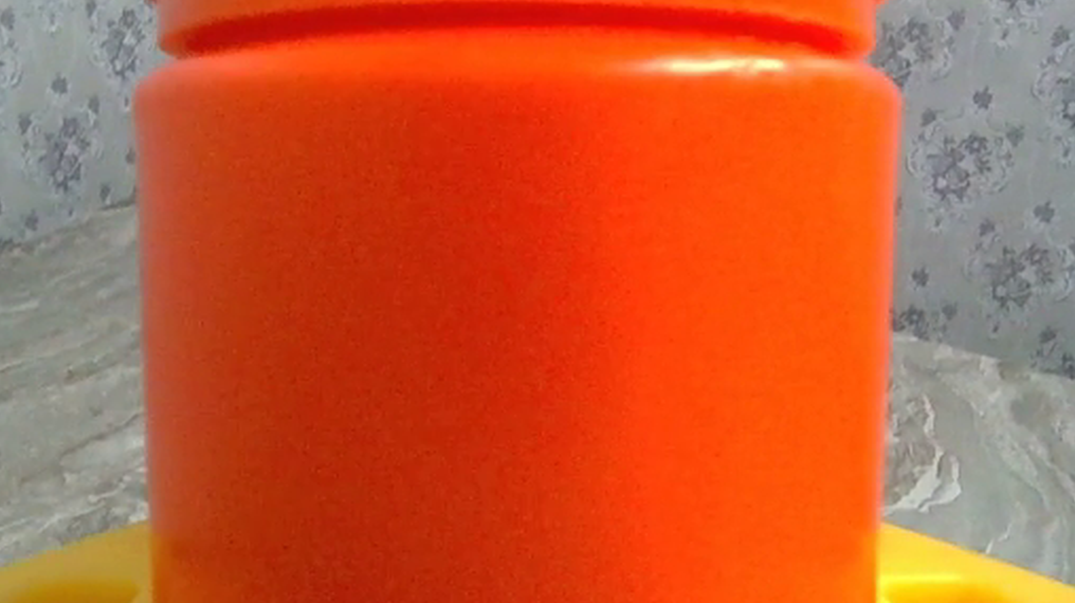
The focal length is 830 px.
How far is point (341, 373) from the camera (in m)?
0.046
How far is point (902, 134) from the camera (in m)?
0.556
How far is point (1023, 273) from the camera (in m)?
0.558
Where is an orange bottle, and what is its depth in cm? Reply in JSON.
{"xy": [517, 128], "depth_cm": 4.3}
